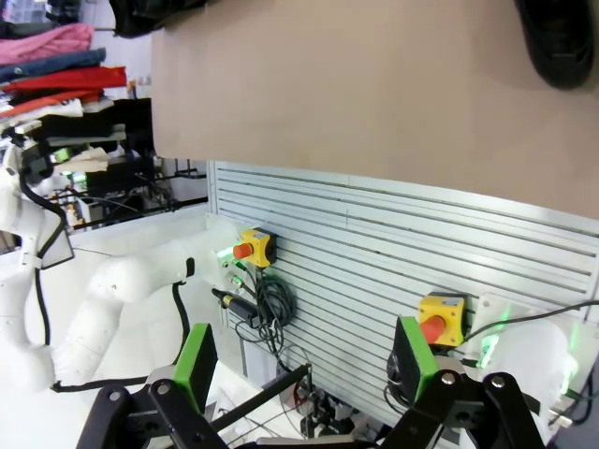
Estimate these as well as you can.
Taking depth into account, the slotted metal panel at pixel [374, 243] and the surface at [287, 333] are 41.4 cm apart.
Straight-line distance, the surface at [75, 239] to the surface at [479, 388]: 114.4 cm.
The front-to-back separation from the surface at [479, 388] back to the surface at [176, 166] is 270.1 cm.
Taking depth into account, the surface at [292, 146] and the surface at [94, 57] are 163.7 cm apart.
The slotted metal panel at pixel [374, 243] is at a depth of 65.9 cm.
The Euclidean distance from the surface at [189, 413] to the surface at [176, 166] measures 296.8 cm.
